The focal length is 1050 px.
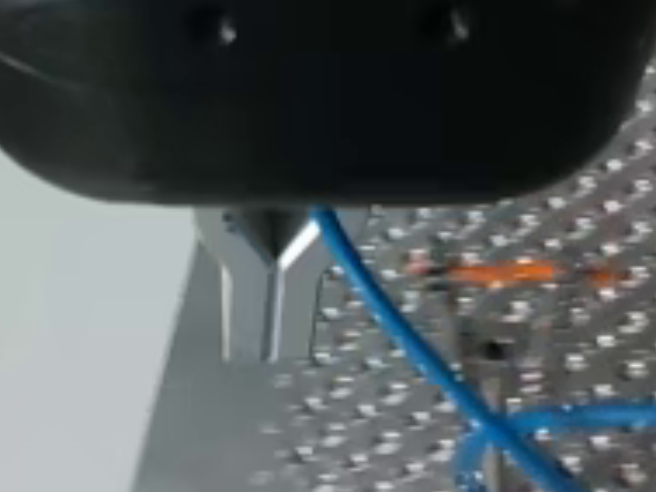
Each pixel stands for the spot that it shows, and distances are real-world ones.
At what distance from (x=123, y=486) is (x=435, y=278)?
146 millimetres

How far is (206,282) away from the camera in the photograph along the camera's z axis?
0.437m

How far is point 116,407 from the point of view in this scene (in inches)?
16.30

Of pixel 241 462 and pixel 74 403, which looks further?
pixel 74 403

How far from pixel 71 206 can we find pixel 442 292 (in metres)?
0.175

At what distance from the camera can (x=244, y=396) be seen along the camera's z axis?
15.99 inches

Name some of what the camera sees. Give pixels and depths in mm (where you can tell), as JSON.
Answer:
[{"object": "blue cable", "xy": [387, 327]}, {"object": "thin post", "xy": [498, 472], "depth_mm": 380}]

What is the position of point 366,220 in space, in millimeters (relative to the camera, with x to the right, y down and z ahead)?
(15, -11, 440)

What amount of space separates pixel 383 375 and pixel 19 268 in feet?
0.565

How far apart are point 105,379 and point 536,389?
0.167 m

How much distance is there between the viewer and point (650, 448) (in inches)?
14.91

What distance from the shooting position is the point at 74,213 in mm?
474

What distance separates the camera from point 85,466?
15.82 inches

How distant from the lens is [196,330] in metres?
0.425

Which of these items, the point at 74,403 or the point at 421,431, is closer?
the point at 421,431

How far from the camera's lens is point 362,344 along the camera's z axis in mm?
412

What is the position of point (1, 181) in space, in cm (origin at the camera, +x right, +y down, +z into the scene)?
(-15.5, -3.1, 49.0)
